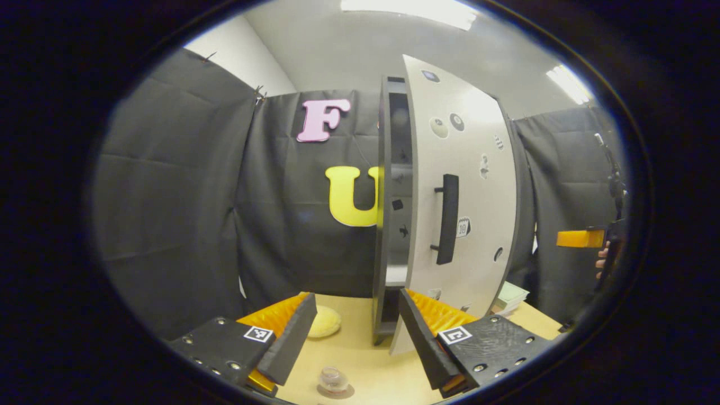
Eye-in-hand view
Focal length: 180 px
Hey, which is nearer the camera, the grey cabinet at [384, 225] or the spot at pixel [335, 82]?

grey cabinet at [384, 225]

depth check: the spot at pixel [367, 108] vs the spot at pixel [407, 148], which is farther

spot at pixel [367, 108]

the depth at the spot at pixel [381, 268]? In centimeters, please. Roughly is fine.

41

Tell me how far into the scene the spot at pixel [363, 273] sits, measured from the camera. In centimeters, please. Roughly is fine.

85

